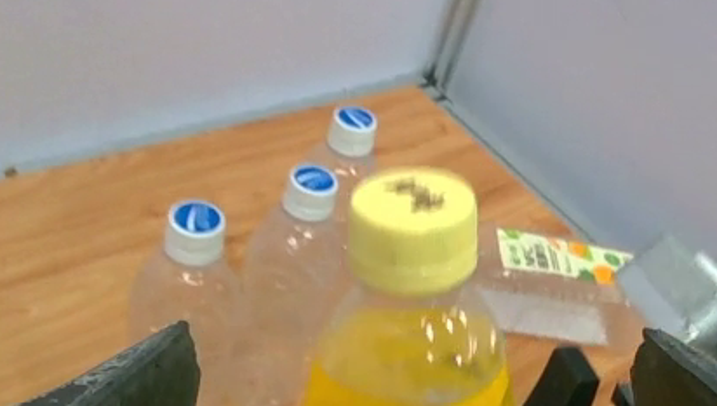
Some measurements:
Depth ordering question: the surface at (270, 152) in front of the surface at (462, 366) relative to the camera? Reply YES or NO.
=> NO.
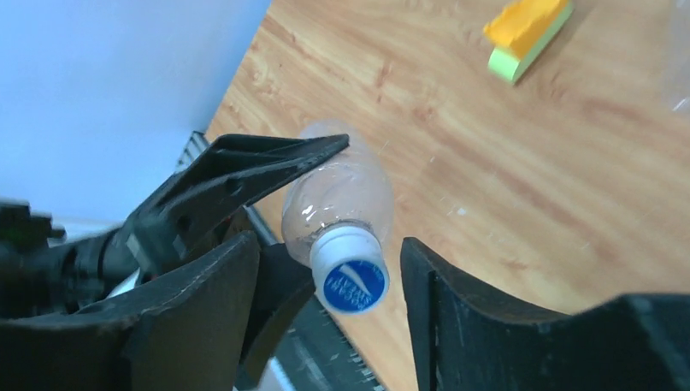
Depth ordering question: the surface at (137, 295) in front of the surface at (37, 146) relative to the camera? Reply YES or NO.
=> YES.
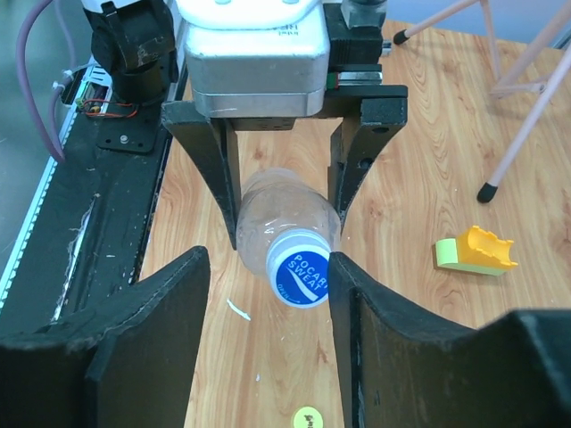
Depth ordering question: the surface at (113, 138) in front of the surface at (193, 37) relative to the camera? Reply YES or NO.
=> NO.
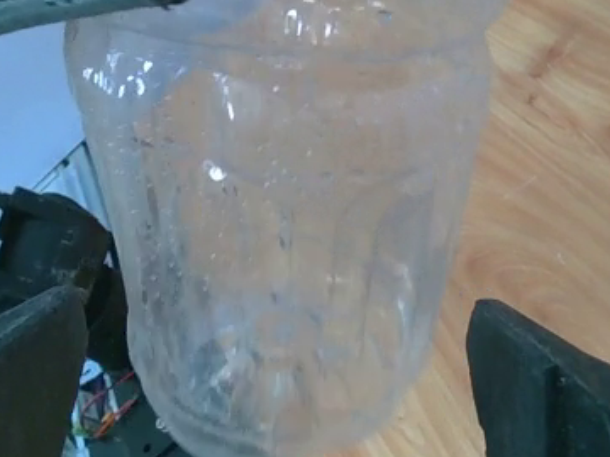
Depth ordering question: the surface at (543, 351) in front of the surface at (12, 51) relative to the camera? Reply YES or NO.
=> YES.
